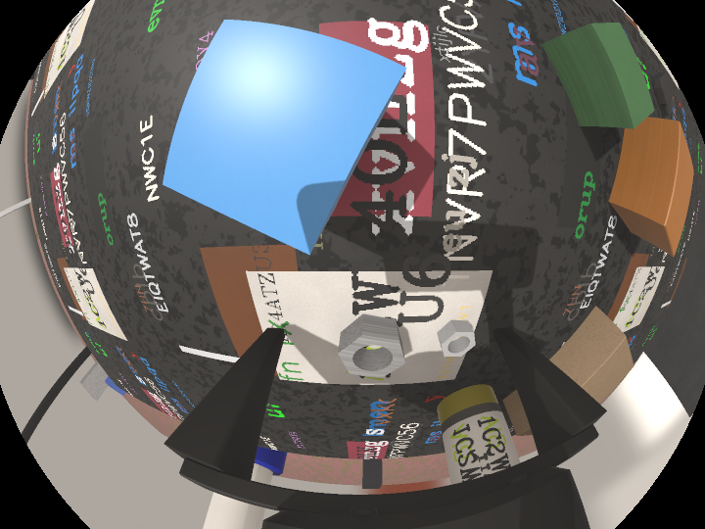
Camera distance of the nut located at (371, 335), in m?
Around 0.086m.

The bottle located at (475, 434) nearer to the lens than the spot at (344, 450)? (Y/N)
Y

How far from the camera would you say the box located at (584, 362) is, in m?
Looks like 0.085m.

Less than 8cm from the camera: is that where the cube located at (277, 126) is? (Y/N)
Y

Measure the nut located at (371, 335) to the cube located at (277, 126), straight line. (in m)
Straight line: 0.076m.

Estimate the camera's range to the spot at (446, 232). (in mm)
Estimated at 80mm.

